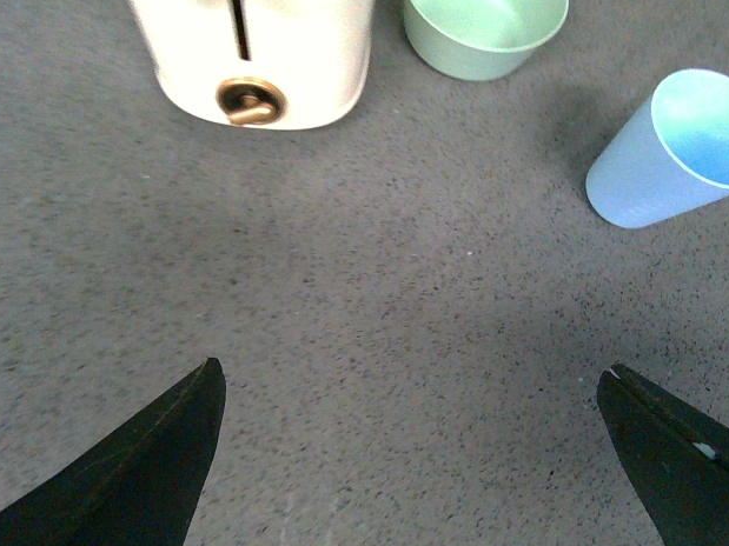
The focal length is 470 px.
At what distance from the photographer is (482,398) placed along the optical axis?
27.7 cm

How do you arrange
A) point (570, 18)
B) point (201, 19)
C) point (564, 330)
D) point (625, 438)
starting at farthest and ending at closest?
1. point (570, 18)
2. point (564, 330)
3. point (201, 19)
4. point (625, 438)

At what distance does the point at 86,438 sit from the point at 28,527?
218mm

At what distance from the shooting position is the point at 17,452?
235mm

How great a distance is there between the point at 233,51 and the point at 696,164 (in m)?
0.293

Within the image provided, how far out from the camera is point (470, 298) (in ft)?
0.975

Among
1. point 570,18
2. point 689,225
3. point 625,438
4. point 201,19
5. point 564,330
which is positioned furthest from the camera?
point 570,18

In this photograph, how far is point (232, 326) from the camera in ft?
0.888

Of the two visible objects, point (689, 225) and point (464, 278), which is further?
point (689, 225)

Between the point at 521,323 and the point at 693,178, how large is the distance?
123 millimetres

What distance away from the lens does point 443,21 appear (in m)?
0.363

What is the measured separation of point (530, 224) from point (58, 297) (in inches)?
11.67

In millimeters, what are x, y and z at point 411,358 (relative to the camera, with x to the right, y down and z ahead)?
(28, 51, 279)

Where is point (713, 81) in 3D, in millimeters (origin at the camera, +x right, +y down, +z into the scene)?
(208, -114, 279)

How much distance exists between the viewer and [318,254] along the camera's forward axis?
11.53 inches

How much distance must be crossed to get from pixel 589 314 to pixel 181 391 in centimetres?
28.4

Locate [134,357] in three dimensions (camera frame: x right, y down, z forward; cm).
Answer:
(-12.7, 4.7, 25.8)

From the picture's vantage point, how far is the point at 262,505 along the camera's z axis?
24.2cm

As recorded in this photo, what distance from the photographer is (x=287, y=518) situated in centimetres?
24.1

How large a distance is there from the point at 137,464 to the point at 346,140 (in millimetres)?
282

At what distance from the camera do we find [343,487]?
0.250m

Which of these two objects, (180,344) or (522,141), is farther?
(522,141)

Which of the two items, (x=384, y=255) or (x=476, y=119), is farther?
(x=476, y=119)
